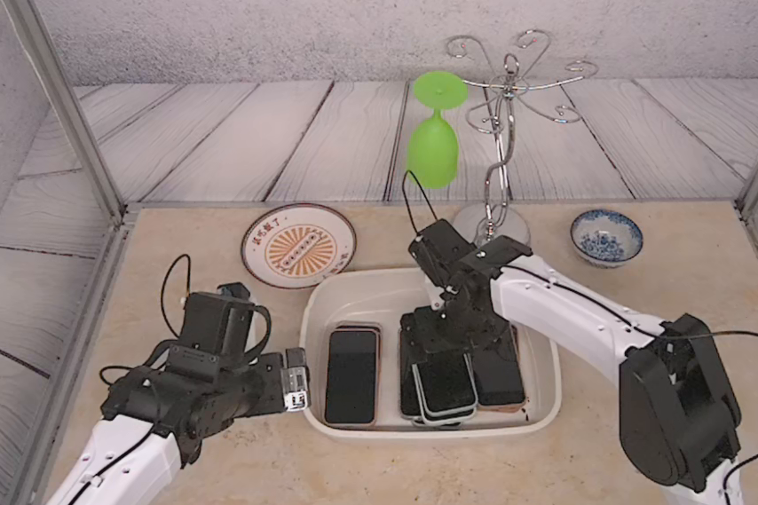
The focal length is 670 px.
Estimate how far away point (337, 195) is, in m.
1.264
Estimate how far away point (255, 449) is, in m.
0.938
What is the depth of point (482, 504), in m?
0.884
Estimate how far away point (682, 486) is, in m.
0.585
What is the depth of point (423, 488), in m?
0.897
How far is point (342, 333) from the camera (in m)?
1.000
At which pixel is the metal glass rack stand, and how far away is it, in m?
(488, 216), 1.160 m
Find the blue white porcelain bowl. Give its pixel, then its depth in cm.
(604, 238), 116.8 cm
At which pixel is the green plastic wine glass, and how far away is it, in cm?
(431, 161), 99.7 cm
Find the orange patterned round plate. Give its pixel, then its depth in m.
(295, 246), 1.176 m
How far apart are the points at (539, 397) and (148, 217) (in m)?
0.767
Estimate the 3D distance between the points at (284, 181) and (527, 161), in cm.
44.6
